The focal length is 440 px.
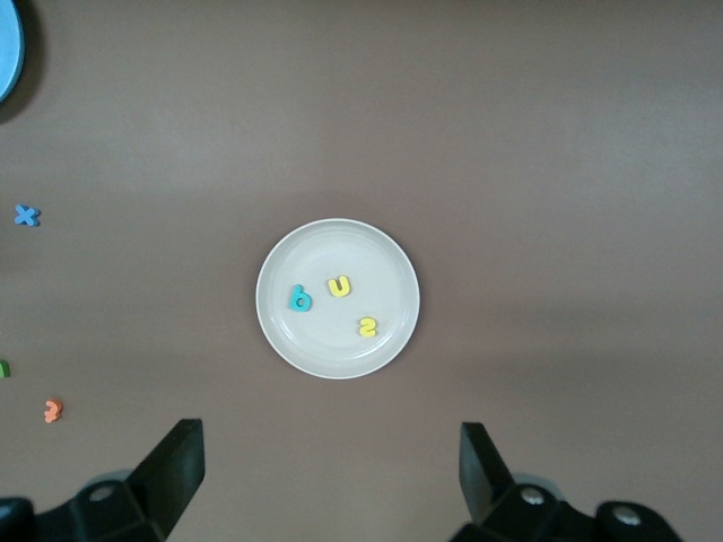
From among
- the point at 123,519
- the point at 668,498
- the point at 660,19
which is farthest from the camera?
the point at 668,498

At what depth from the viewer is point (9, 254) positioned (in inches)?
22.07

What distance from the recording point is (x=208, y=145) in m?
0.532

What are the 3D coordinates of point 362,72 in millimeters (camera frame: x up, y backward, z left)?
(236, -513, 3)

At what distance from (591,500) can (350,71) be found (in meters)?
0.633

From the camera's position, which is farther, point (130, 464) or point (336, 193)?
point (130, 464)

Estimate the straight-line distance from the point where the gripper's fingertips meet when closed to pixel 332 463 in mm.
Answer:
468

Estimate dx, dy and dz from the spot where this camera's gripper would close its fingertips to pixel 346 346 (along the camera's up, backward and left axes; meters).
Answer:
(-0.033, -0.393, 0.012)

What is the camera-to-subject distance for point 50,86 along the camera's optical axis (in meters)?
0.528

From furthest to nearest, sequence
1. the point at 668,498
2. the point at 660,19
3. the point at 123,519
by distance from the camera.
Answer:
1. the point at 668,498
2. the point at 660,19
3. the point at 123,519

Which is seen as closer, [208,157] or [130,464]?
[208,157]

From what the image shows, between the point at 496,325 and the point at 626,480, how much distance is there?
27.7 cm

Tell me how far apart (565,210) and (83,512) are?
54.4cm

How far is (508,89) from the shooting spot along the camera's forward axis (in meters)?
0.510

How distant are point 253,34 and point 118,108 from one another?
0.189 metres

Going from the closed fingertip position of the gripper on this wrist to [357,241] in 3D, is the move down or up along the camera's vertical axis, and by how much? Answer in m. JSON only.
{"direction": "up", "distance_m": 0.098}

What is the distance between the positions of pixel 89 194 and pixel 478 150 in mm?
485

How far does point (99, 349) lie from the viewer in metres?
0.577

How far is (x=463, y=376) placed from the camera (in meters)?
0.562

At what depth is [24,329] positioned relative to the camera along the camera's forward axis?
1.888 feet

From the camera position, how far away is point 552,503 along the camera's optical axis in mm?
102

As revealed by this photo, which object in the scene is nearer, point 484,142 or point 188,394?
point 484,142

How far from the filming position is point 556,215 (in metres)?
0.529

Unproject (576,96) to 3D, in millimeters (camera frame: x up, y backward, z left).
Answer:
(207, -508, -249)

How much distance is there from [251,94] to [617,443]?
2.104ft

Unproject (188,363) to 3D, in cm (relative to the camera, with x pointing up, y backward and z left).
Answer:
(-11.9, -57.5, 23.3)

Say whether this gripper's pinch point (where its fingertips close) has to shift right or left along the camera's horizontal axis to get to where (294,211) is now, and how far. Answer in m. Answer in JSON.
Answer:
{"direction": "left", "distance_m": 0.076}
